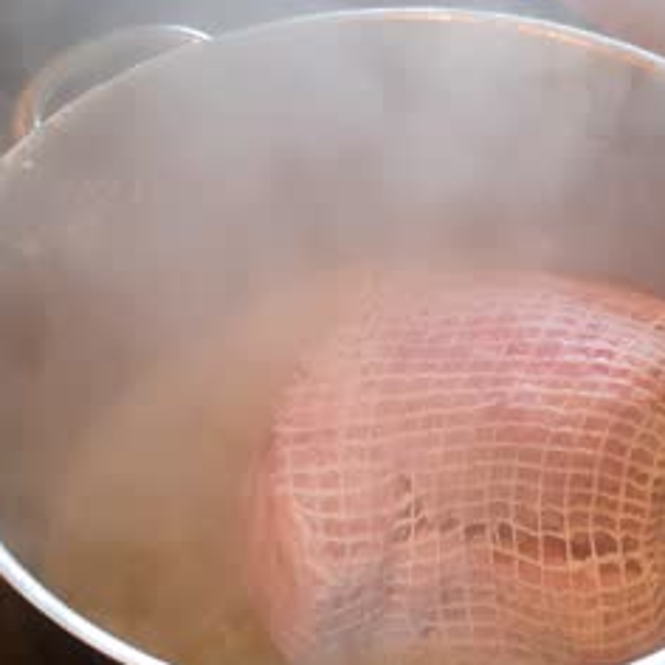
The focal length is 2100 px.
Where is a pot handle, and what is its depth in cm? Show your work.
Pixel: (94, 69)
Edge pixels: (15, 111), (195, 29)
Span in the image = √((195 - 15)² + (111 - 29)²) = 198 px
Physical span ≈ 6.2 cm
Depth = focal length · physical span / span in the image = 2100 · 6.2 / 198 = 65.8 cm
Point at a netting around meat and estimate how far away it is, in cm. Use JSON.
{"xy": [508, 480], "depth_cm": 57.7}
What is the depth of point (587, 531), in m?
0.571
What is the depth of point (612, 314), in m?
0.609
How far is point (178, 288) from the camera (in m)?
0.666
